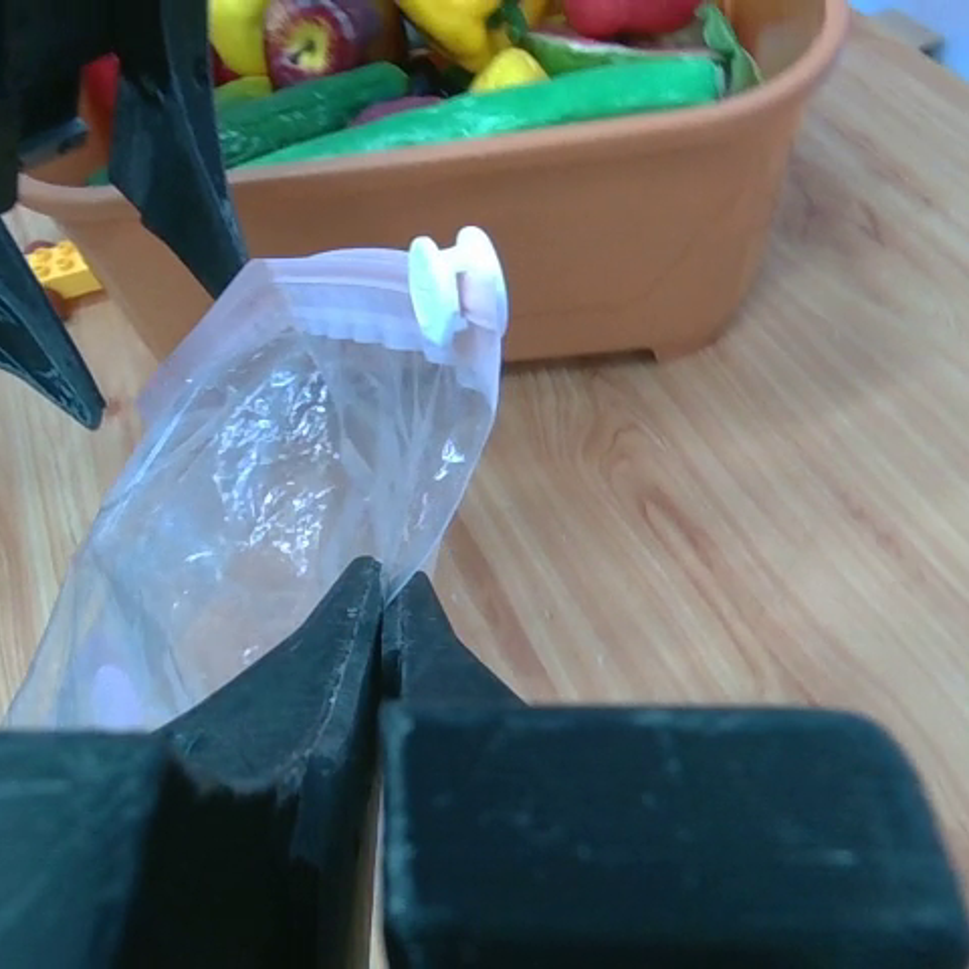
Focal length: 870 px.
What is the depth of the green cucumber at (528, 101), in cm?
34.8
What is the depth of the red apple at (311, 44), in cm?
43.9
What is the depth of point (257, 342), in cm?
20.7
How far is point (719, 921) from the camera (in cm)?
2.9
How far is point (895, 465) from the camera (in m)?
0.418
